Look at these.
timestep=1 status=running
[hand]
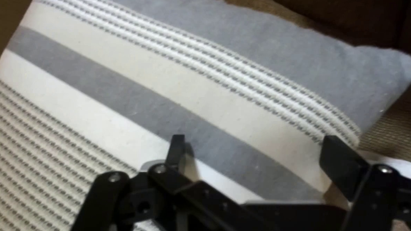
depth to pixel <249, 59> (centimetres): 16.7
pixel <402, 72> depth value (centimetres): 18.4
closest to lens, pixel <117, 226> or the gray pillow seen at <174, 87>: pixel <117, 226>
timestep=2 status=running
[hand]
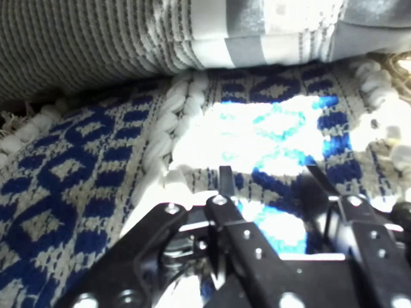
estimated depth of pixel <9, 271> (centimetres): 15.9
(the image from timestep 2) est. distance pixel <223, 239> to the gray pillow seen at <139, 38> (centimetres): 16.0
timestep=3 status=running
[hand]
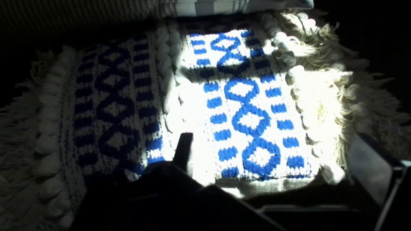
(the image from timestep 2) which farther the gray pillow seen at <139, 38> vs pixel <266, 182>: gray pillow seen at <139, 38>
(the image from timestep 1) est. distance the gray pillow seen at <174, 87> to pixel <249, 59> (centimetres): 5.2
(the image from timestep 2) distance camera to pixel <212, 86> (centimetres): 25.2
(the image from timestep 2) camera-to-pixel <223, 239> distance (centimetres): 9.8
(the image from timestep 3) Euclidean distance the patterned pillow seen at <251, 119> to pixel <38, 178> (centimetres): 21.0
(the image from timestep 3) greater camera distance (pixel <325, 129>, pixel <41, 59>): pixel <41, 59>
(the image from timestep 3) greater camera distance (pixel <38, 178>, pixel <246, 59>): pixel <246, 59>
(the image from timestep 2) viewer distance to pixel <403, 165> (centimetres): 15.3
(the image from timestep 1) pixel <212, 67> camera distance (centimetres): 16.6
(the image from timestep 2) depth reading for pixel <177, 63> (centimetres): 23.2
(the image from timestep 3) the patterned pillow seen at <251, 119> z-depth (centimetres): 29.6
